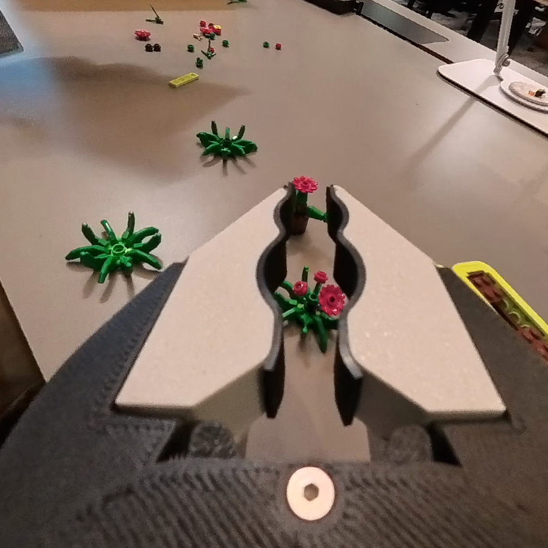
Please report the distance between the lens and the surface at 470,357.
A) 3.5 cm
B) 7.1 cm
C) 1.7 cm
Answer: B
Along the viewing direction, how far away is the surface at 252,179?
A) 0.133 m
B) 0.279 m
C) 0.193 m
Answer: B
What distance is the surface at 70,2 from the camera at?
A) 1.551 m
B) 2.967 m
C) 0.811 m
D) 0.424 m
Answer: D
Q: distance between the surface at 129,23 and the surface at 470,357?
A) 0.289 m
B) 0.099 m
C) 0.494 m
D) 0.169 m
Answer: C
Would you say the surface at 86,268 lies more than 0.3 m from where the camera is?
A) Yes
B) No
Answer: B
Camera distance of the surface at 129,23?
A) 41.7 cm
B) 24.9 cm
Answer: A
